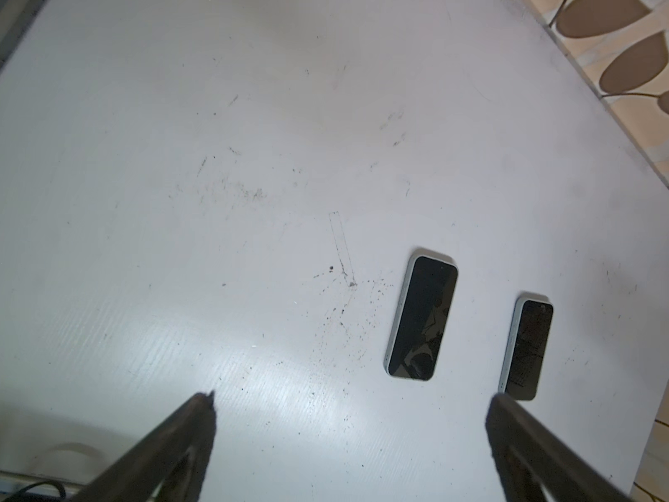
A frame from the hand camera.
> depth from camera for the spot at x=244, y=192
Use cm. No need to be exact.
29 cm
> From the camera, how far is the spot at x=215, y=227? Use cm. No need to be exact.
29 cm
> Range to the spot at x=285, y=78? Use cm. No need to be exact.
29 cm
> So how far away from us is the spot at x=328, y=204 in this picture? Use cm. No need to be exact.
32 cm
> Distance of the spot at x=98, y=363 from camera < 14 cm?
nope
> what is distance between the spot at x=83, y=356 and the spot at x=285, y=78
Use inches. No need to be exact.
12 in
